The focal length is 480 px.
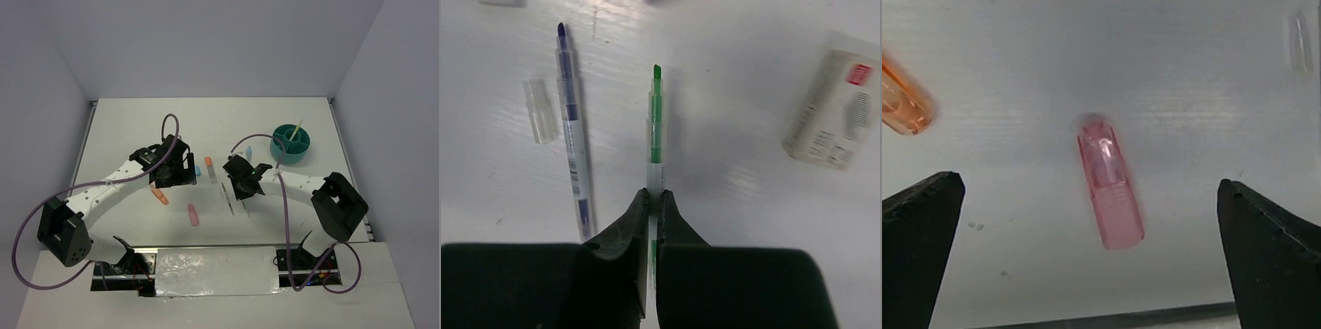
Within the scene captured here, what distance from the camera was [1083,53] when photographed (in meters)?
0.243

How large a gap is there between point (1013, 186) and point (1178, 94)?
0.354 feet

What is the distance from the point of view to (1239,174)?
11.77 inches

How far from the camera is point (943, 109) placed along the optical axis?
24.6 cm

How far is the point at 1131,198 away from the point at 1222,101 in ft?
0.254

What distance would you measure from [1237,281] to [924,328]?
0.084m

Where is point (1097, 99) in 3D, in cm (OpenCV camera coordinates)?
(-0.2, -3.5, 25.8)

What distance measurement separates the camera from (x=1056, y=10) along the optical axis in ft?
0.755

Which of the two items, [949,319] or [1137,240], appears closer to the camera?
[1137,240]

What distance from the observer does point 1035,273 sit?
12.22 inches

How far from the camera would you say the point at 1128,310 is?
34.1cm

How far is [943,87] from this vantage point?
240 mm

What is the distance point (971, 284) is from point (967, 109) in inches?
4.73

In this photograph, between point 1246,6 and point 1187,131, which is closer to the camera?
point 1246,6

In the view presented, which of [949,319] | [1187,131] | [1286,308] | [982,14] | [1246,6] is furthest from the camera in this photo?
[949,319]

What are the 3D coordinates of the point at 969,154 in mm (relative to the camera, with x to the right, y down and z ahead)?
(-72, -6, 261)

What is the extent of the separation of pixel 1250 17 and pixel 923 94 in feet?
0.576

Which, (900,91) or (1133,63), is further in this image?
(1133,63)

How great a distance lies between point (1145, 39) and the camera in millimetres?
245

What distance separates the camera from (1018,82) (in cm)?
24.5

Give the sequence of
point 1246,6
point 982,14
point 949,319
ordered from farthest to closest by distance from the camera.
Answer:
point 949,319 > point 1246,6 > point 982,14

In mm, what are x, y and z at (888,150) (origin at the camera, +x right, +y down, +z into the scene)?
(-113, -8, 252)

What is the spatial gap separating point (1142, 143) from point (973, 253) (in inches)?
4.84
